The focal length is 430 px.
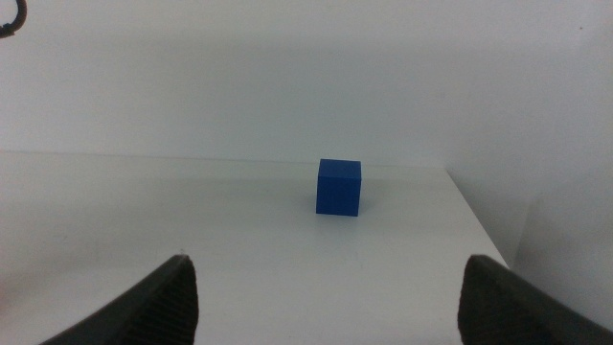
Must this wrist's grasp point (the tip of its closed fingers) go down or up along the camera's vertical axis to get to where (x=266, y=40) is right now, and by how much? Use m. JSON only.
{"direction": "up", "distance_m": 0.211}

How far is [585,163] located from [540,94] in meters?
0.11

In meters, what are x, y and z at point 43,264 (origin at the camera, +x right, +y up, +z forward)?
(-0.247, -0.086, 0.418)

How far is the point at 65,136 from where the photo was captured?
0.65 metres

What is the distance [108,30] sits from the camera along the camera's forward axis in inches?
22.72

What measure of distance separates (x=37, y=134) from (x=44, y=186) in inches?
4.95

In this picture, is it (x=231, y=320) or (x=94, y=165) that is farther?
(x=94, y=165)

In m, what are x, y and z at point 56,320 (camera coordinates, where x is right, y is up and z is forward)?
(-0.197, -0.118, 0.352)

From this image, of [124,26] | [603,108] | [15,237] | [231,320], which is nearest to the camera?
[231,320]

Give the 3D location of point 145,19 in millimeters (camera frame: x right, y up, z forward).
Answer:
(-203, 203, 570)

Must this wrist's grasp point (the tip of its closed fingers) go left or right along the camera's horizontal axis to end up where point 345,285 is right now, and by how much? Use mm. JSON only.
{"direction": "right", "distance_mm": 35}

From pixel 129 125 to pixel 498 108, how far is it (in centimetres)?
53.1

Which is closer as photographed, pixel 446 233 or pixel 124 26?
pixel 446 233

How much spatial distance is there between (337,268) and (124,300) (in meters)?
0.35

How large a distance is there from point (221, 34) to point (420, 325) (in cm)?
43.0

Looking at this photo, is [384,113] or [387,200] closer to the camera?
[387,200]

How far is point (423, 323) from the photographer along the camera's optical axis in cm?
36.3

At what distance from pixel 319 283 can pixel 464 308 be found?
0.30m

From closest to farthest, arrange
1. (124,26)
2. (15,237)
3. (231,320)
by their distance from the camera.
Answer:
(231,320), (15,237), (124,26)

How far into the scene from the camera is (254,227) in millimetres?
490

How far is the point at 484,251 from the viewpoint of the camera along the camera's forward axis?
0.46 m

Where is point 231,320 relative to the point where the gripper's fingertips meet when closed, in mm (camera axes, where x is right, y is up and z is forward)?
(-64, -88, 239)

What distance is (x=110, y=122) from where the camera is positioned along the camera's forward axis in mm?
634

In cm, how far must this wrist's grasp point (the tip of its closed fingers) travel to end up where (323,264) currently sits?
31.9

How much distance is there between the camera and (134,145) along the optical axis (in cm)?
64.9

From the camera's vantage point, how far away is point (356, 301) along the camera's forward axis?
1.262 feet

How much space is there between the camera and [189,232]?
1.566 ft
